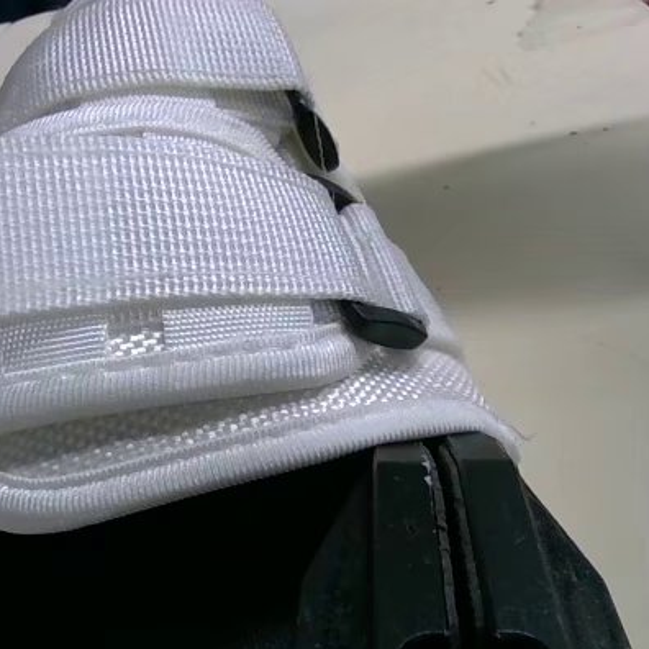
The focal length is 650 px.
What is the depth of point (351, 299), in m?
0.090
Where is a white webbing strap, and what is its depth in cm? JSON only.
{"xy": [107, 45], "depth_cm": 10.6}
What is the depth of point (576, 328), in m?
0.157
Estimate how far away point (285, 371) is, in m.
0.082
